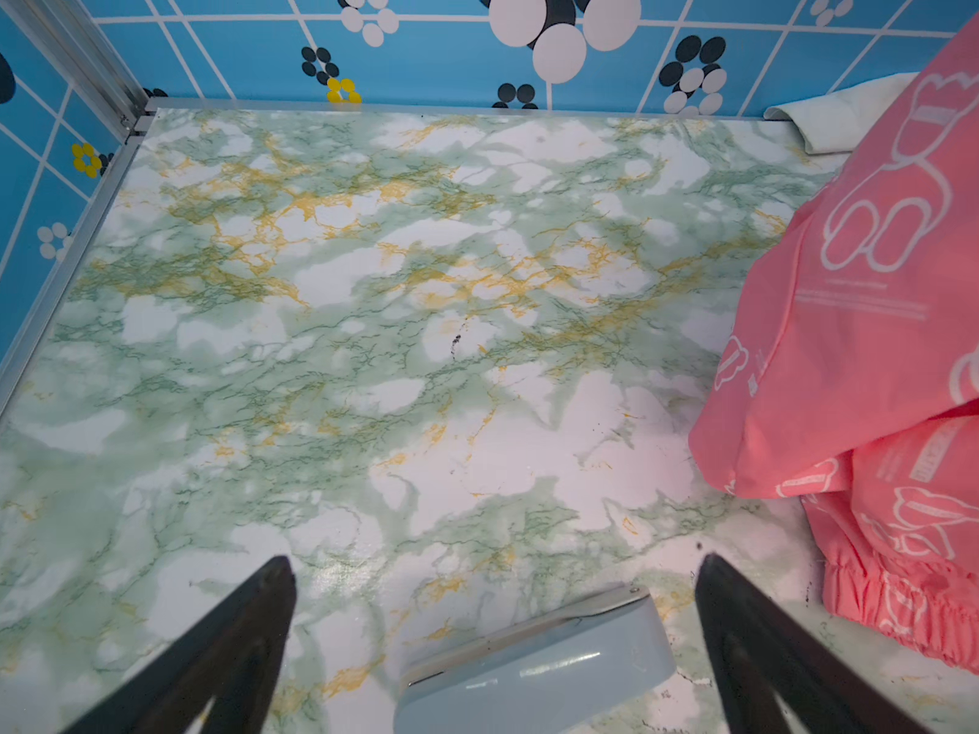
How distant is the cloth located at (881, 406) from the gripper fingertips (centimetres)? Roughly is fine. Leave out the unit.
16
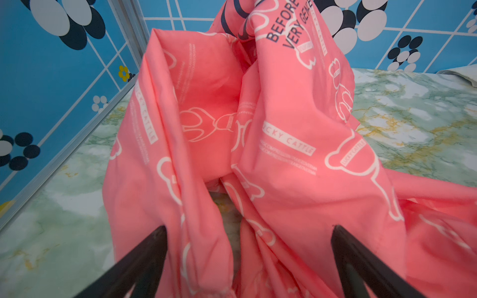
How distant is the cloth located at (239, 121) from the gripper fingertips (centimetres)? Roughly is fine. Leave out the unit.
8
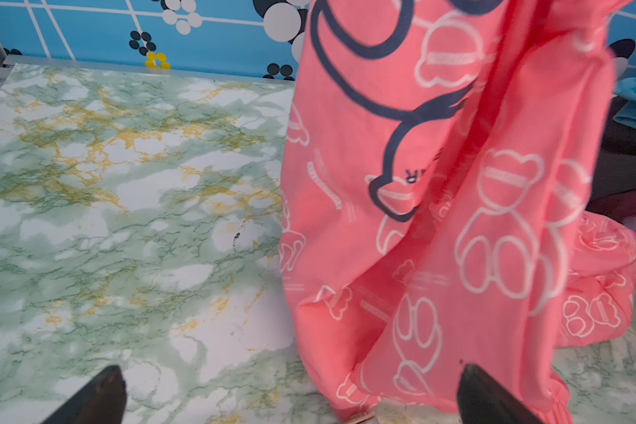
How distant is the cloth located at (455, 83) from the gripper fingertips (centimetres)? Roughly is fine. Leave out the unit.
12
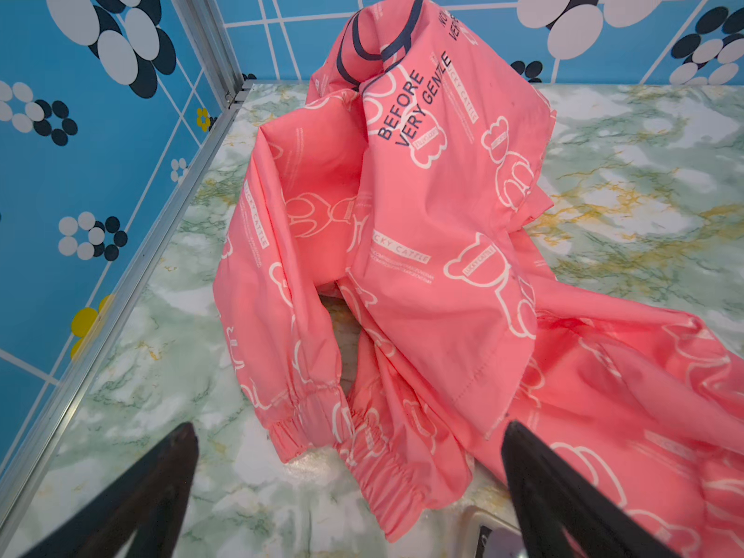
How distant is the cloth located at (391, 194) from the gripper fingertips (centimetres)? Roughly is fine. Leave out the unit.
11
